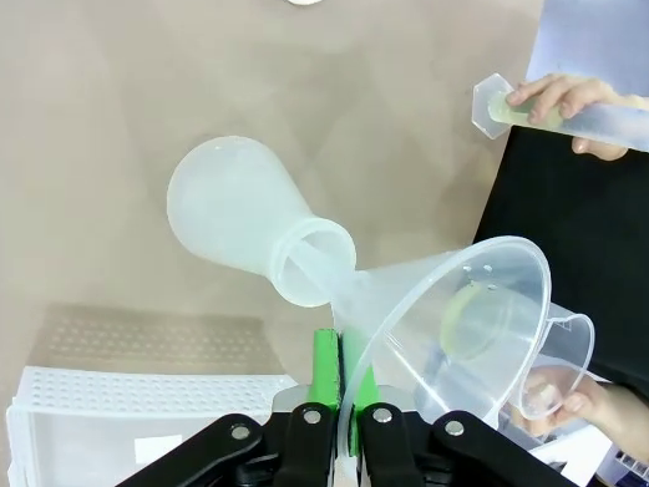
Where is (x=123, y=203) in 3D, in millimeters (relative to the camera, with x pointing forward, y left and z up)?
(331, 158, 31)

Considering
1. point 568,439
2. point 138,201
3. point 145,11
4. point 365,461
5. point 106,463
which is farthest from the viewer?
point 568,439

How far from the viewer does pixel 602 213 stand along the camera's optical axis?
0.423 meters

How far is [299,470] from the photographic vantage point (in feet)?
0.273

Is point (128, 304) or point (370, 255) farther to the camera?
point (370, 255)

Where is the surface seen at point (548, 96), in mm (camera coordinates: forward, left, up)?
(350, -197, 129)

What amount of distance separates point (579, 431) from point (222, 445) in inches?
53.86

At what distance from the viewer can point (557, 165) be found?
0.469 m

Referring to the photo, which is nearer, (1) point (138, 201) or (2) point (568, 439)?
(1) point (138, 201)

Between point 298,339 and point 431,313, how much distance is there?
0.975 feet

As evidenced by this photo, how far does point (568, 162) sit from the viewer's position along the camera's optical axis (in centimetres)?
45.9

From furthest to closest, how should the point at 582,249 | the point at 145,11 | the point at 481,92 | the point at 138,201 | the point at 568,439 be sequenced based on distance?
the point at 568,439 → the point at 481,92 → the point at 582,249 → the point at 138,201 → the point at 145,11

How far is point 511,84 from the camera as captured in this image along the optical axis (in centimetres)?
49.5

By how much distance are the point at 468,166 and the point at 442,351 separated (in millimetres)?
370

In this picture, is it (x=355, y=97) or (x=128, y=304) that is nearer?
(x=128, y=304)

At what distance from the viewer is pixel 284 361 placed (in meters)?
0.455

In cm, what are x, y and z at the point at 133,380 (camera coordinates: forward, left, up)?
(36.5, 16.9, -12.2)

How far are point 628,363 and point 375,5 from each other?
0.447m

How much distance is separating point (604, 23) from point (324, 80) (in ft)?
8.834

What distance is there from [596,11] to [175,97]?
2719 mm

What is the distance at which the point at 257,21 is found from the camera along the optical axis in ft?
1.101

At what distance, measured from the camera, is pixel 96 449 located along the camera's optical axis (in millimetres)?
374

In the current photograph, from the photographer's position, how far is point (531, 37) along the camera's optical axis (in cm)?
48.9
